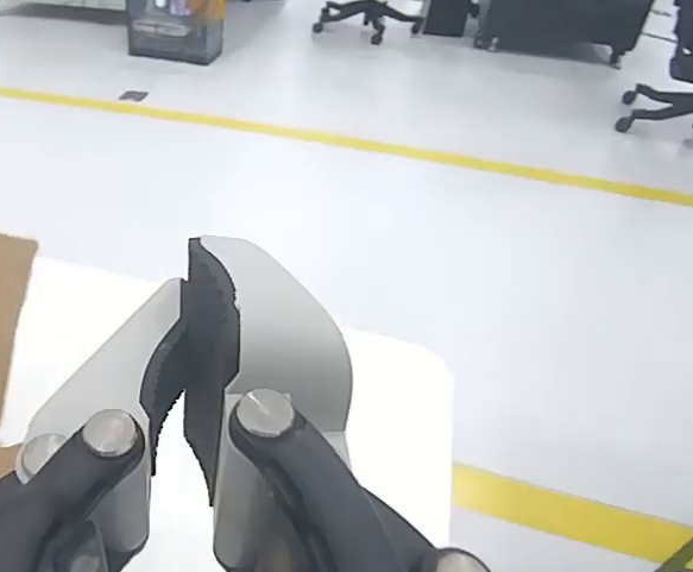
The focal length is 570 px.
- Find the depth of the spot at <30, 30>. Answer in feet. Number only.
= 9.5
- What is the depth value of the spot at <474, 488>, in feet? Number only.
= 4.1
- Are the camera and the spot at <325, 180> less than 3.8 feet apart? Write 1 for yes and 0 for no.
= 0
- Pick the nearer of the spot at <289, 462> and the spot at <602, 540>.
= spot at <289, 462>
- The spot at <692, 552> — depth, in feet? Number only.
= 3.3
